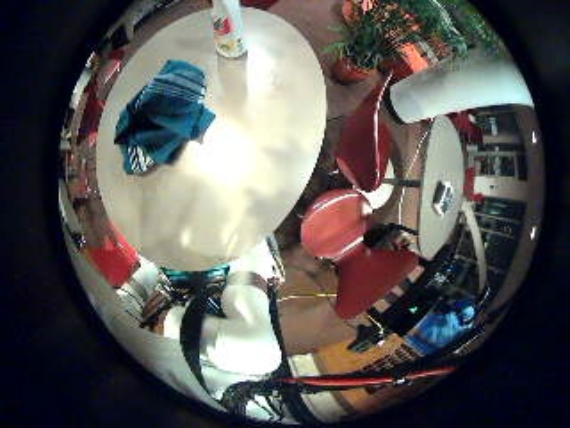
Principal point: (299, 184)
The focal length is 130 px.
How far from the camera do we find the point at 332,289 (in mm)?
1237

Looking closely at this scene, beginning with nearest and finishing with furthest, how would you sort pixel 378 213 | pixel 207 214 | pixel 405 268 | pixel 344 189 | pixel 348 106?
pixel 207 214, pixel 405 268, pixel 344 189, pixel 348 106, pixel 378 213

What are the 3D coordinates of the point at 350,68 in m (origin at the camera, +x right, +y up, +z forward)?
(0.383, 0.873, 0.850)

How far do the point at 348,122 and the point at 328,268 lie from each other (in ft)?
4.456

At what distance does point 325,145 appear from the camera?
1.165 metres

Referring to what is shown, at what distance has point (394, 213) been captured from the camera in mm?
1512

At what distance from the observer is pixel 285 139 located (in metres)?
0.300

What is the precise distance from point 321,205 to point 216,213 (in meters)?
0.531

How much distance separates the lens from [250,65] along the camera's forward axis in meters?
0.267

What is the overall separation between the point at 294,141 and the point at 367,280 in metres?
0.660

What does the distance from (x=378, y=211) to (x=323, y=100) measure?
1.518 meters

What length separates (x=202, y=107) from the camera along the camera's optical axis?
0.242m

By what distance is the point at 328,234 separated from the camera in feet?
2.368

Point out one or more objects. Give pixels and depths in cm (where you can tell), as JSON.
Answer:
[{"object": "teal cloth", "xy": [164, 113]}, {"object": "round white table", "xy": [250, 161], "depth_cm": 28.3}, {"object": "white spray bottle", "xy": [228, 27]}, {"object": "potted plant", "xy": [380, 36]}]

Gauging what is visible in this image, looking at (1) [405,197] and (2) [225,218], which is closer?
(2) [225,218]

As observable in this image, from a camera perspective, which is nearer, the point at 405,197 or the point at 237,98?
the point at 237,98

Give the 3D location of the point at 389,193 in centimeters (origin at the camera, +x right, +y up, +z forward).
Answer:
(98.8, -17.5, 136.0)

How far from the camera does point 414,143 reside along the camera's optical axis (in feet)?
5.096
